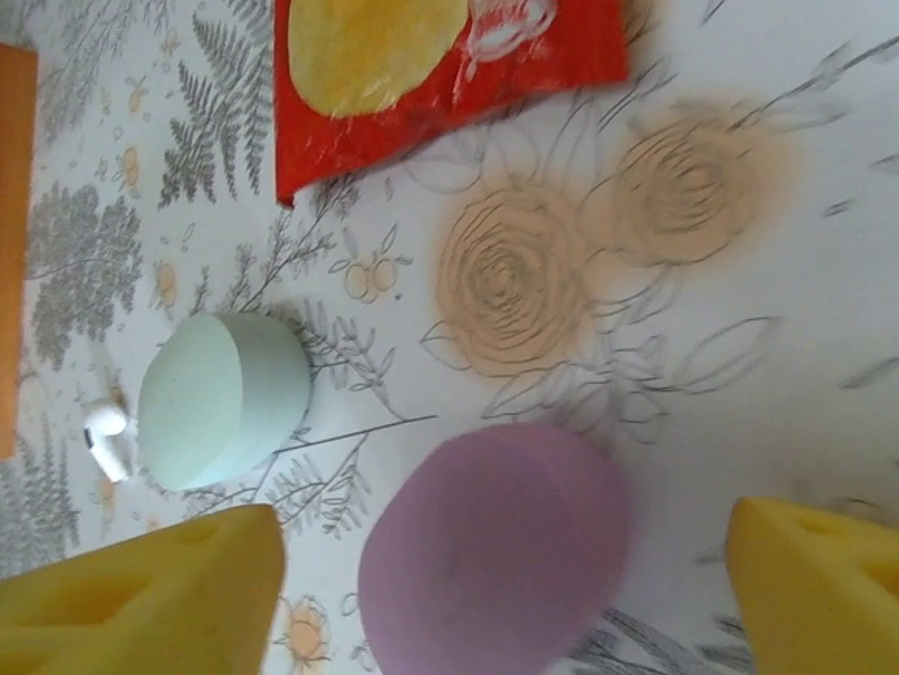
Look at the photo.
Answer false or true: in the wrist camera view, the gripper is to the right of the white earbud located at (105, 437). True
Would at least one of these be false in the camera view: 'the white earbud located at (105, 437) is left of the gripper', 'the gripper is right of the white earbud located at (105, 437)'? No
